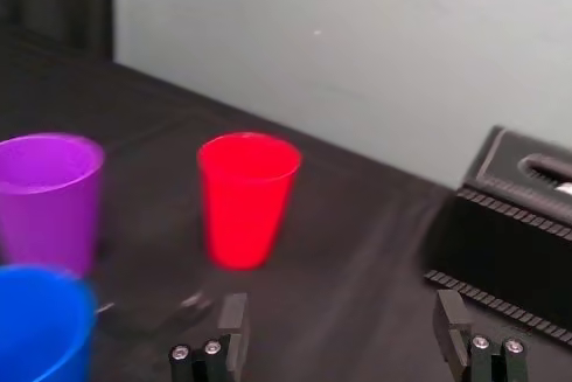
How long is the red cup seen at [244, 200], measured along its longest visible side?
[1] 20 cm
[2] 9 cm
[3] 4 cm
2
i wonder if the red cup seen at [244, 200] is wider than 9 cm
[1] Yes
[2] No
2
Find the depth of the purple cup seen at [37, 200].
[1] 51 cm
[2] 35 cm
[3] 24 cm
3
Say how far the purple cup seen at [37, 200] is from the red cup seen at [244, 200].
[1] 22 cm
[2] 6 cm
[3] 3 cm
[4] 11 cm
4
